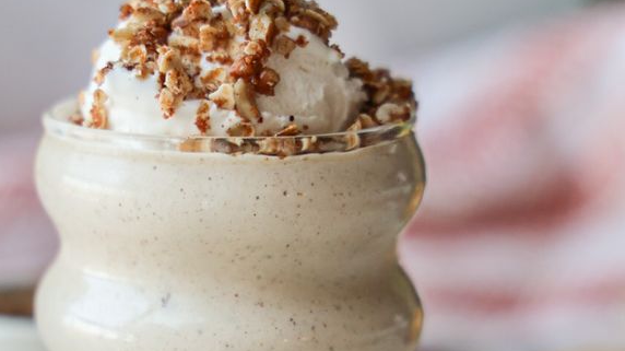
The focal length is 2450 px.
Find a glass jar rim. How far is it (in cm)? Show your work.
Pixel: (223, 145)
Edge pixels: (45, 131), (407, 135)
Apparent span = √((407 - 45)² + (135 - 131)²) = 362 px
True span ≈ 7.4 cm
Depth = focal length × true span / apparent span = 2450 × 7.4 / 362 = 50.1 cm
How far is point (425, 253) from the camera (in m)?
0.874
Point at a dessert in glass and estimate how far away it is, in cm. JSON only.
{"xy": [230, 323], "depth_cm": 50.3}
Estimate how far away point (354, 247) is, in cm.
50.3
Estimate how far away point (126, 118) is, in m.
0.506
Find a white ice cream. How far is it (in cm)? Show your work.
Pixel: (291, 97)
Edge pixels: (79, 102), (361, 90)
Apparent span = √((361 - 79)² + (102 - 90)²) = 282 px
True span ≈ 5.8 cm
Depth = focal length × true span / apparent span = 2450 × 5.8 / 282 = 50.4 cm
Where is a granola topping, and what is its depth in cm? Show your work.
Pixel: (232, 58)
Edge pixels: (107, 41), (408, 82)
Apparent span = √((408 - 107)² + (82 - 41)²) = 304 px
True span ≈ 6.3 cm
Depth = focal length × true span / apparent span = 2450 × 6.3 / 304 = 50.8 cm
